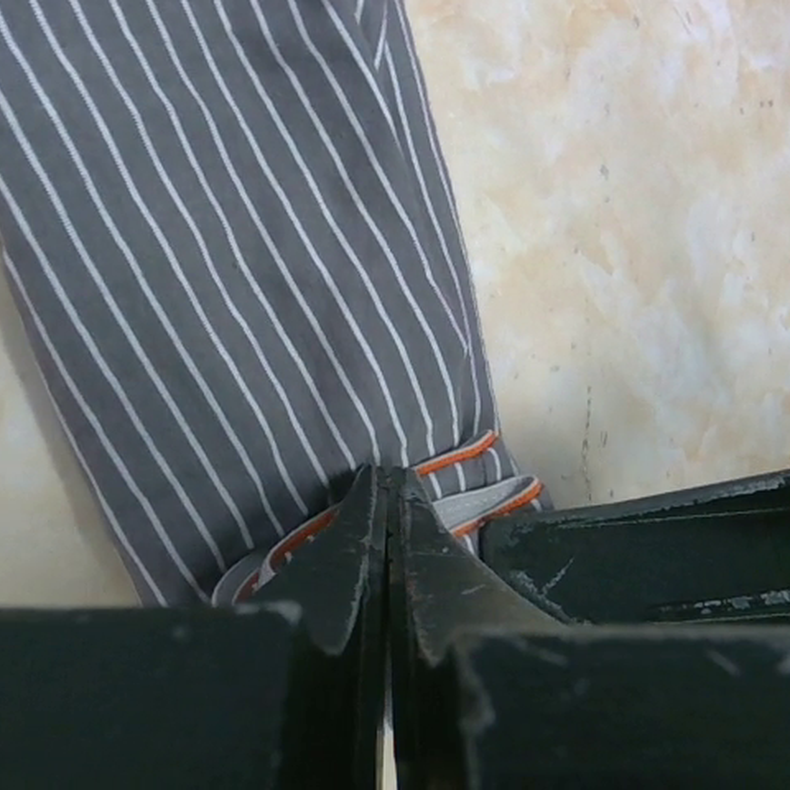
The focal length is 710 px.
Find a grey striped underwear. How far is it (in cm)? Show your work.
Position in the image: (195, 139)
Edges: (24, 323), (453, 199)
Apparent span = √((453 - 24)² + (323 - 199)²) = 447 px
True span ≈ 9.8 cm
Distance from the camera = focal length · true span / apparent span = 710 · 9.8 / 447 = 15.6 cm
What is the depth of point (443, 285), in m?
0.167
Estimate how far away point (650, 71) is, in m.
0.218
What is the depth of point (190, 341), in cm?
14.2
